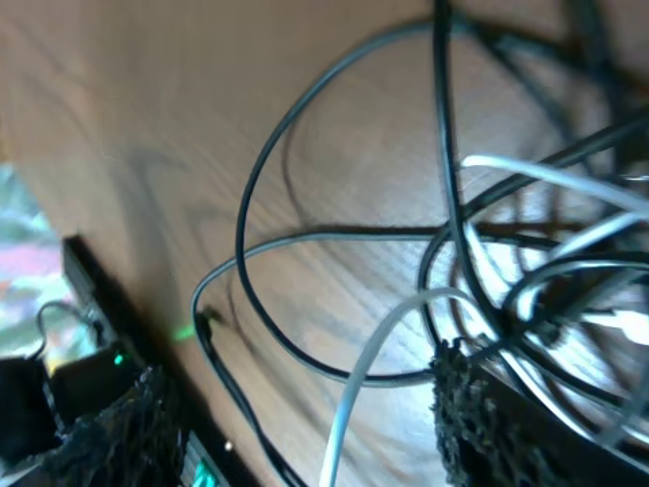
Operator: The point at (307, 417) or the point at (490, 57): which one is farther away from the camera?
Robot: The point at (307, 417) is further away.
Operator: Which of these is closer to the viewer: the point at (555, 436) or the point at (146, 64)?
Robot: The point at (555, 436).
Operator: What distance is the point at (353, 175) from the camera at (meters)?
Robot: Roughly 0.211 metres from the viewpoint.
